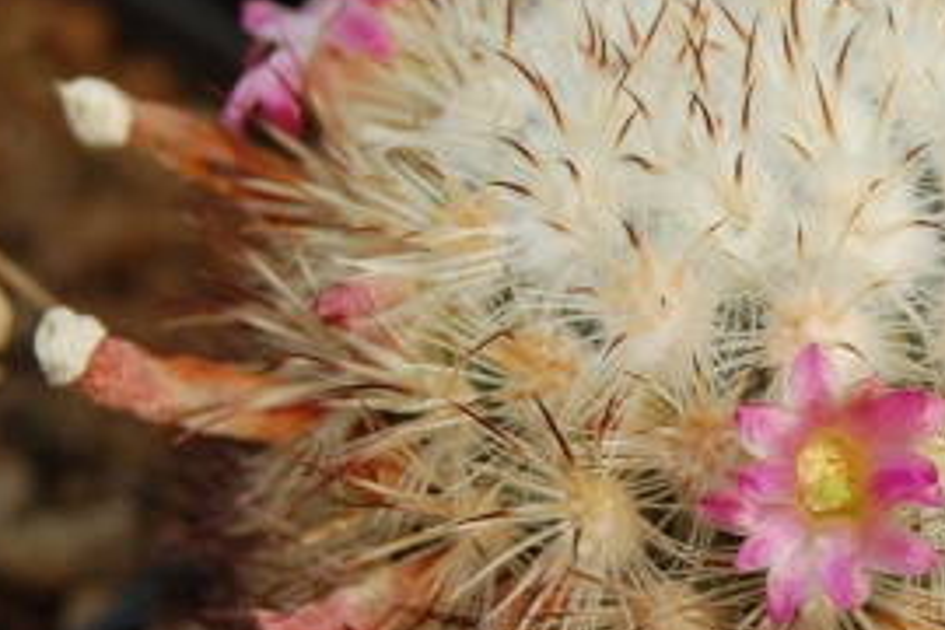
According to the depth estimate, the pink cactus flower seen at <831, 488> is 18.4 cm from the camera.
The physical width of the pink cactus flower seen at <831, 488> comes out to 1.1 cm.
